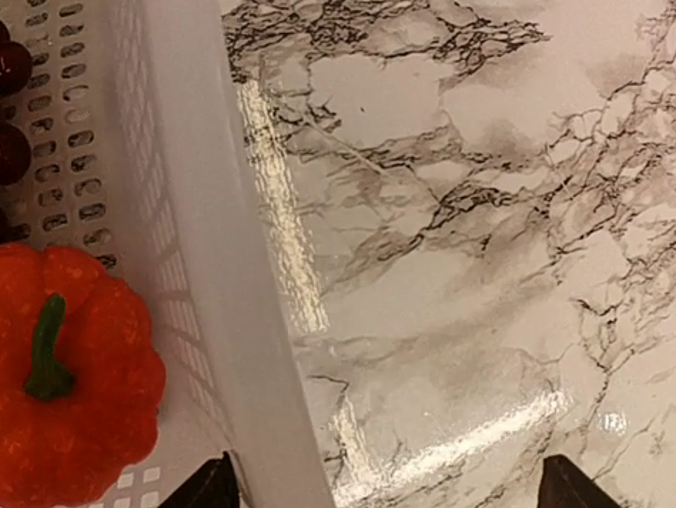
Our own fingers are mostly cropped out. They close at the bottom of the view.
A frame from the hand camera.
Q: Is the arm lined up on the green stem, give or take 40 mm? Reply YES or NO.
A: NO.
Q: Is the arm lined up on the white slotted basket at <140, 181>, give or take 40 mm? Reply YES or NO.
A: NO.
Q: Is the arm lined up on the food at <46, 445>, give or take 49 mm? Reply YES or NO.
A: NO.
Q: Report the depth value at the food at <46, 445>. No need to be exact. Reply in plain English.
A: 99 mm, roughly.
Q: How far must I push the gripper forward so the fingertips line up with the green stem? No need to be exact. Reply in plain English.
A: Roughly 16 mm.
